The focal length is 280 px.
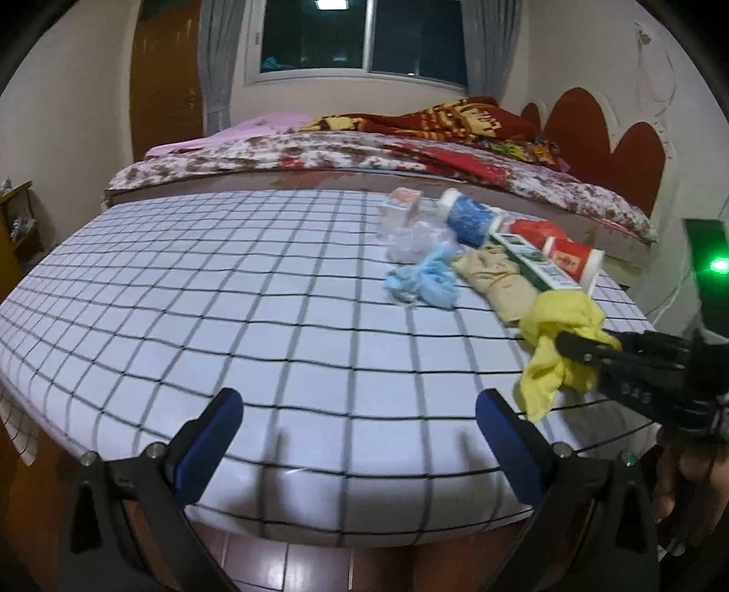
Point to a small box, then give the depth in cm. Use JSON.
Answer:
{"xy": [403, 200], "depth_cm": 34.7}

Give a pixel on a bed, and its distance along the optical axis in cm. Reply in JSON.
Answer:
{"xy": [364, 154], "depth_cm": 55.3}

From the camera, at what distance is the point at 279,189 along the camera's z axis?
0.522 m

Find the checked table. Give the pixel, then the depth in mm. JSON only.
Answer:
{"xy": [227, 318], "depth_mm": 221}

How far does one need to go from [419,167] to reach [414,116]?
1.146 meters

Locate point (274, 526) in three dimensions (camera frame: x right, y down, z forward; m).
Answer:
(-0.045, 0.120, 0.116)

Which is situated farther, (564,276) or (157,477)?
(564,276)

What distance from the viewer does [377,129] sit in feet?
3.810

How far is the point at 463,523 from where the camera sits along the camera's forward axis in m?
0.117

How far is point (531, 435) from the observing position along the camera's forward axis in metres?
0.070

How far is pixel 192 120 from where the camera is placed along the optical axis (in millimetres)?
1477

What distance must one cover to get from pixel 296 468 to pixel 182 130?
2405 millimetres

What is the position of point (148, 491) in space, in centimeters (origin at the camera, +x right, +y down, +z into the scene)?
(-5.3, 4.6, 4.5)

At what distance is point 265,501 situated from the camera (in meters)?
0.120

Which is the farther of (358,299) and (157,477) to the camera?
(358,299)

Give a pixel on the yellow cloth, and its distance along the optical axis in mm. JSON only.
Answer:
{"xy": [563, 311], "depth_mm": 165}

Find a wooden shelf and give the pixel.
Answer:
(17, 218)

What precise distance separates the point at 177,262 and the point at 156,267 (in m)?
0.030

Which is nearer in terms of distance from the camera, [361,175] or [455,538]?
[455,538]

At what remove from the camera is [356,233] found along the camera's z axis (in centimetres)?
36.9

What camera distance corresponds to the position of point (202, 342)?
0.198m

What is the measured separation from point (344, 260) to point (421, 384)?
0.174 metres
